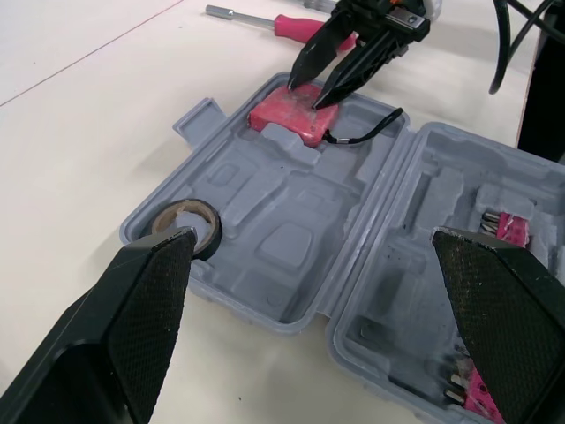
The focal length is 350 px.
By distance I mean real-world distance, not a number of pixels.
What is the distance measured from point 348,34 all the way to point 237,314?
0.758ft

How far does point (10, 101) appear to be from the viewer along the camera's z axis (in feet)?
0.945

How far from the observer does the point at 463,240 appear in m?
0.087

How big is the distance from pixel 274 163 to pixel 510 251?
187 mm

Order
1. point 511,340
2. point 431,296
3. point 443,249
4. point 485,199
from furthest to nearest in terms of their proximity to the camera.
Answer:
point 485,199 > point 431,296 > point 443,249 > point 511,340

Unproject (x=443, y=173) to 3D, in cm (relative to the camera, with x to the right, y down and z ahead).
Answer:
(10.9, -2.6, 23.6)

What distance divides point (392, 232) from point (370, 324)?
0.190 ft

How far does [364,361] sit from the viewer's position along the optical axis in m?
0.156

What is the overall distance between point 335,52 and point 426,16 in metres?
0.073

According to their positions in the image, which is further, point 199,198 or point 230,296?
point 199,198

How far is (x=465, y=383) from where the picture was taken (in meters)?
0.160

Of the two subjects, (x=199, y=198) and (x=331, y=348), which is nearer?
(x=331, y=348)

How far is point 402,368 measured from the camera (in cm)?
16.9

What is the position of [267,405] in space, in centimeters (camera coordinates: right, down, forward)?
(-0.8, 9.1, 16.1)

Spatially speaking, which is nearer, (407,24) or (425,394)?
(425,394)

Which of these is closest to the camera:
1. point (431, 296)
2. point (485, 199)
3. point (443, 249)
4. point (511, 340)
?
point (511, 340)

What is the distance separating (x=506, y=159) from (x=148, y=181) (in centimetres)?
25.3

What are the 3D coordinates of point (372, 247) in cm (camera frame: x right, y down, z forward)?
(5.0, 2.0, 19.4)

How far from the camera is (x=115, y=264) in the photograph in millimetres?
69

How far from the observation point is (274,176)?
0.763ft

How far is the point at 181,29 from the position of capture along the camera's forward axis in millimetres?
366

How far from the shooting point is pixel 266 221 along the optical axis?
216 mm

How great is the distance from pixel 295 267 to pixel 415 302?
0.225 ft
